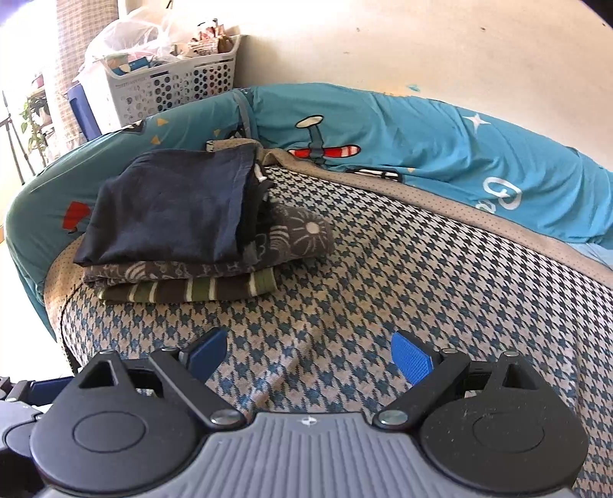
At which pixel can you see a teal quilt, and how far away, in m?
(402, 130), 0.453 m

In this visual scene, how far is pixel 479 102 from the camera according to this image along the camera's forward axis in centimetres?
40.5

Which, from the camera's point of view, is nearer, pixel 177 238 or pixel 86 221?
pixel 177 238

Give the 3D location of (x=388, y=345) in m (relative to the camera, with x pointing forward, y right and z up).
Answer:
(0.277, 0.082, -0.080)

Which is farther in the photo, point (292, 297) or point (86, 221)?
point (86, 221)

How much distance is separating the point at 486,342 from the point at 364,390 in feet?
0.497

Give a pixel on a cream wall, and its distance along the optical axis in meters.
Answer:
(421,42), 0.400 meters

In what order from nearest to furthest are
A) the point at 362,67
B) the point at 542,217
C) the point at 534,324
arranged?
the point at 534,324 < the point at 542,217 < the point at 362,67

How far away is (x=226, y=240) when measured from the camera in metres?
0.276

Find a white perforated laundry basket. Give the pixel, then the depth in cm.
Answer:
(176, 88), 52.3 cm

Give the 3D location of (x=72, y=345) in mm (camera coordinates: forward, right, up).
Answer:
(297, -338, -113)

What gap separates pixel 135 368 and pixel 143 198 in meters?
0.301

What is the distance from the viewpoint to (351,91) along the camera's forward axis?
1.596 ft

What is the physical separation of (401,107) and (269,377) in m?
0.480

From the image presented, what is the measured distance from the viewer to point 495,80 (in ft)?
1.180

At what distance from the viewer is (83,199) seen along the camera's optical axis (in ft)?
1.181

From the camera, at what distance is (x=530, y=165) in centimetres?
34.6

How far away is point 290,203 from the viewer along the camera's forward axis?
0.473 meters

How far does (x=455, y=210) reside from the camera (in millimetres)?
430

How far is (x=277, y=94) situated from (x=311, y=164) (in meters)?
0.193
